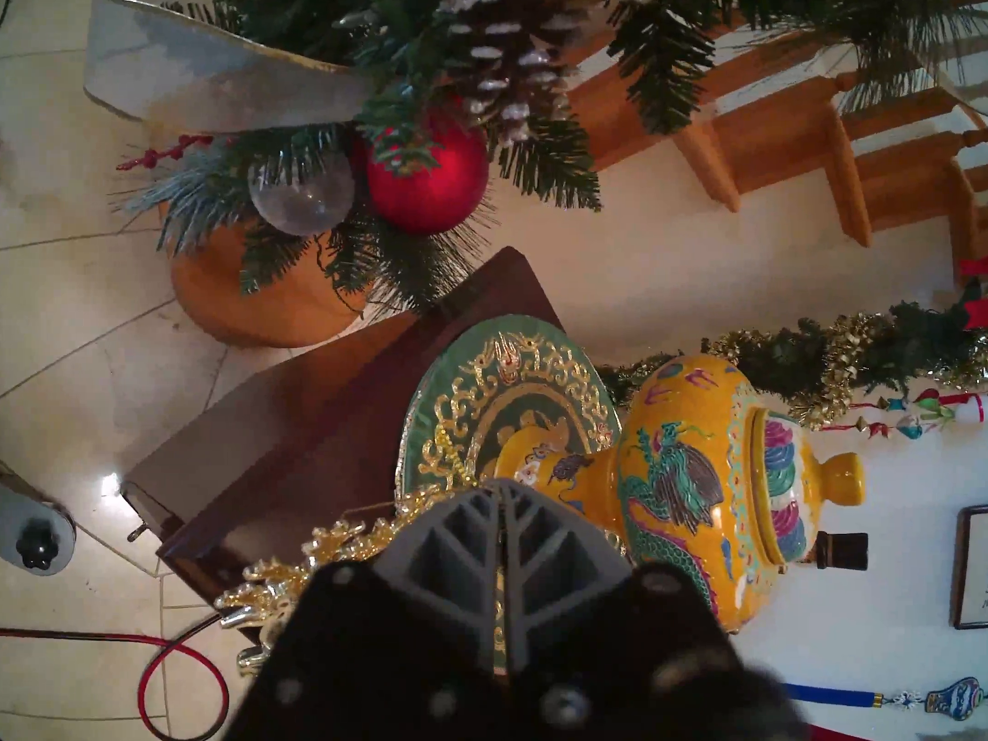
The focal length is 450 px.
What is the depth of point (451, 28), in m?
0.137
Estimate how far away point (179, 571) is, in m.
0.173
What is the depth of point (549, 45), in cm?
14.1
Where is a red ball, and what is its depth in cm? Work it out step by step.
Position in the image: (429, 201)
Opposite edges: (377, 214), (485, 143)
Size in the image = √((485 − 377)² + (214 − 143)²) = 129 px
Physical size ≈ 7.2 cm
Depth = focal length × physical size ÷ size in the image = 450 × 7.2 ÷ 129 = 25.1 cm
